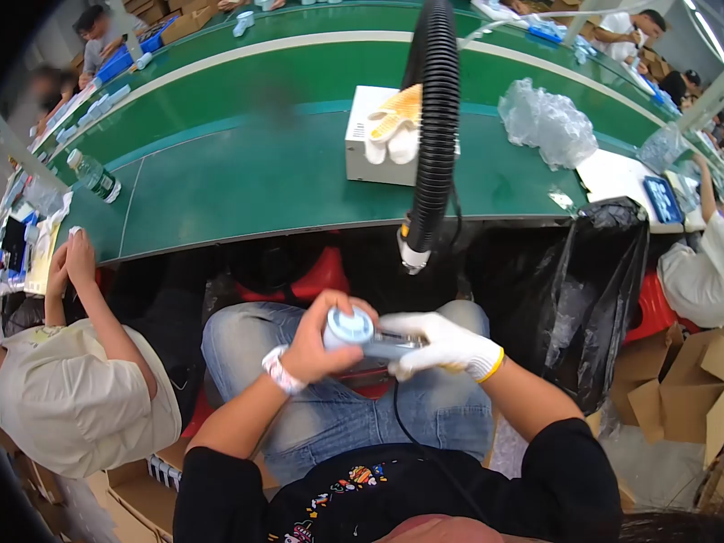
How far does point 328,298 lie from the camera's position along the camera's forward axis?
33.6cm

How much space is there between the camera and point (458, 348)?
1.154 ft

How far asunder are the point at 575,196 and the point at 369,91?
481 mm

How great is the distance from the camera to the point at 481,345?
35.8 centimetres

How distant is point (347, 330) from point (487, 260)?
0.741 m

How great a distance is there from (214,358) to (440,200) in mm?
439

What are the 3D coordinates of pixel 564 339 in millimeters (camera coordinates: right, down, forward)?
(588, 200, 642)

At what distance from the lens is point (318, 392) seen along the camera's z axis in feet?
1.565

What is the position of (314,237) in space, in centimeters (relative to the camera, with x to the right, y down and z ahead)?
(-11.1, -7.9, 63.7)

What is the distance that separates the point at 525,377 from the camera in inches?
12.93

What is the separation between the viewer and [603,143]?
690mm

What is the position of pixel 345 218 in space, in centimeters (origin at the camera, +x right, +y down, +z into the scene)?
(-2.6, -8.3, 43.5)

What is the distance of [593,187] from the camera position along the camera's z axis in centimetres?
45.2

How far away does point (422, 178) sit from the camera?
19.0 centimetres

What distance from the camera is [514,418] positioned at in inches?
13.54

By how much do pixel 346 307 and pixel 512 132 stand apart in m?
0.497

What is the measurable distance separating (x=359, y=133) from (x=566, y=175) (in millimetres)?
472

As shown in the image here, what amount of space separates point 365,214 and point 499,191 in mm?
242

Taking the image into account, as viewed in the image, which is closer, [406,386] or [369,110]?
[369,110]
